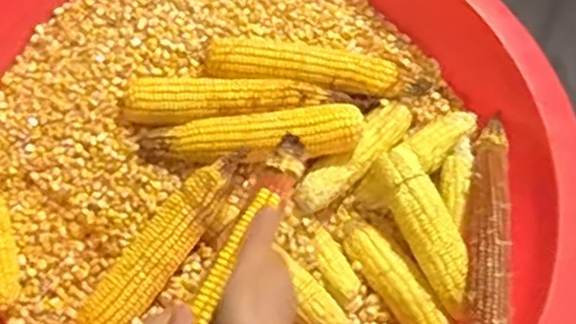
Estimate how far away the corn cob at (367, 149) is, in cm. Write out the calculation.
Edge pixels: (299, 208), (405, 105)
Real span ~ 16.2 cm
Span in pixels = sqrt((405 - 299)**2 + (208 - 105)**2) = 148 px
Focal length ~ 610 px
Depth = focal length * real span / span in pixels = 610 * 16.2 / 148 = 66.8 cm
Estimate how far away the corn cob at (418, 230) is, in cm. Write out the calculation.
Edge pixels: (378, 159), (462, 314)
Real span ~ 18.0 cm
Span in pixels = sqrt((462 - 378)**2 + (314 - 159)**2) = 176 px
Depth = focal length * real span / span in pixels = 610 * 18.0 / 176 = 62.4 cm
